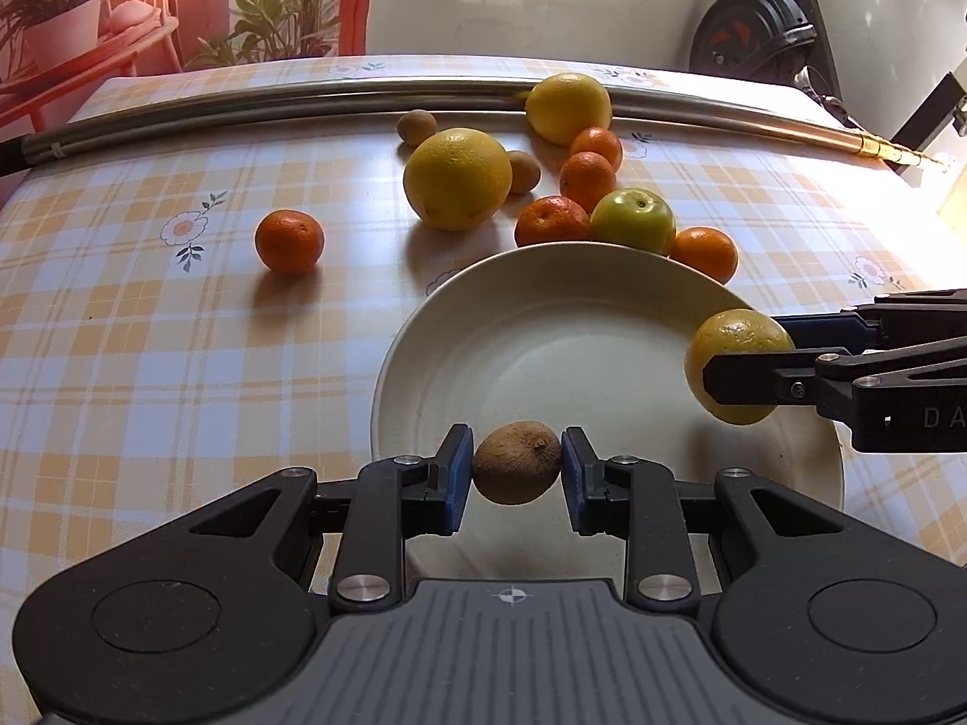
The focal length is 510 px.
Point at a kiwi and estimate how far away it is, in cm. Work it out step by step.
Pixel: (517, 463)
Edge pixels: (516, 422), (516, 504)
Span in pixels = 504 - 422 = 82 px
Actual span ≈ 2.3 cm
Distance = focal length · actual span / span in pixels = 510 · 2.3 / 82 = 14.3 cm
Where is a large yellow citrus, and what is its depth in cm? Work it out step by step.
Pixel: (456, 179)
Edge pixels: (413, 208), (503, 147)
Span in pixels = √((503 - 413)² + (208 - 147)²) = 109 px
Actual span ≈ 5.8 cm
Distance = focal length · actual span / span in pixels = 510 · 5.8 / 109 = 27.1 cm
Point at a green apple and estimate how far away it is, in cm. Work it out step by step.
Pixel: (631, 216)
Edge pixels: (594, 209), (675, 226)
Span in pixels = √((675 - 594)² + (226 - 209)²) = 83 px
Actual span ≈ 4.4 cm
Distance = focal length · actual span / span in pixels = 510 · 4.4 / 83 = 27.0 cm
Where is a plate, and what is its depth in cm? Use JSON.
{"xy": [555, 333], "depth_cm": 24.0}
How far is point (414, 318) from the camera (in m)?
0.201
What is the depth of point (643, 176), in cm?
35.8
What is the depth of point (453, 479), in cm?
11.0
